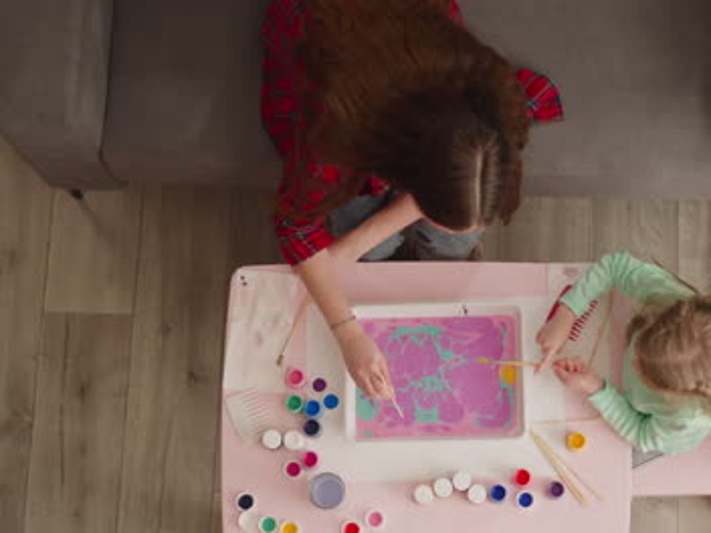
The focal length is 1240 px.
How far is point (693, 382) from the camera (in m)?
2.107
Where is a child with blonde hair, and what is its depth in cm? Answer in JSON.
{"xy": [669, 362], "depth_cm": 209.6}
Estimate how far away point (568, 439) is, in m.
2.210
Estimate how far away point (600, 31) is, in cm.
249.2
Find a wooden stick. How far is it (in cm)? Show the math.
Location: (558, 469)
Edges: (532, 433), (586, 505)
Span in pixels = sqrt((586 - 532)^2 + (505 - 433)^2) = 90 px
Real span ≈ 16.2 cm
Depth = focal length * real span / span in pixels = 1240 * 16.2 / 90 = 223.2 cm
